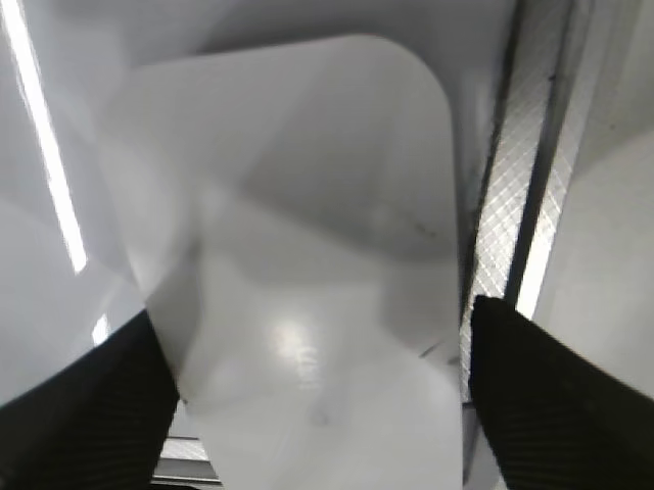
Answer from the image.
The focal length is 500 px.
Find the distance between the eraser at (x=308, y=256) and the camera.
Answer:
The eraser at (x=308, y=256) sits about 10.0 centimeters away.
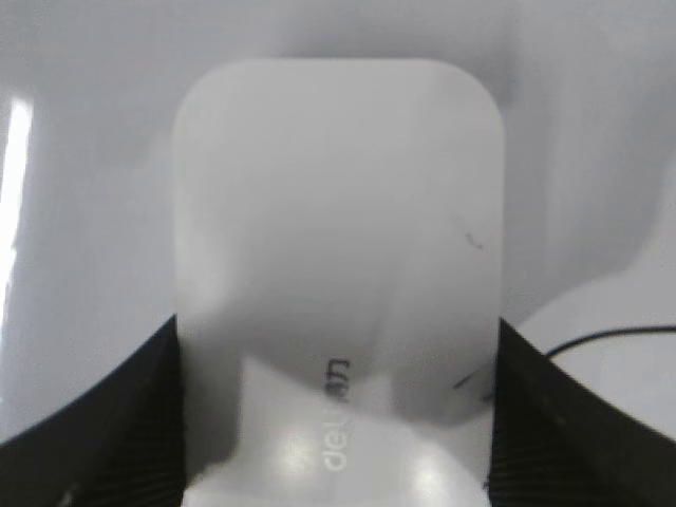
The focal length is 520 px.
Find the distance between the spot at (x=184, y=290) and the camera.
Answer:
The spot at (x=184, y=290) sits about 9.8 centimeters away.
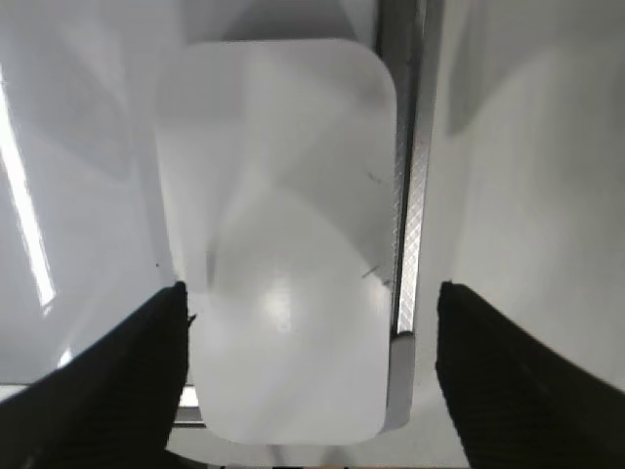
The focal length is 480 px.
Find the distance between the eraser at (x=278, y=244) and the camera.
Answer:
The eraser at (x=278, y=244) sits about 15.1 centimeters away.
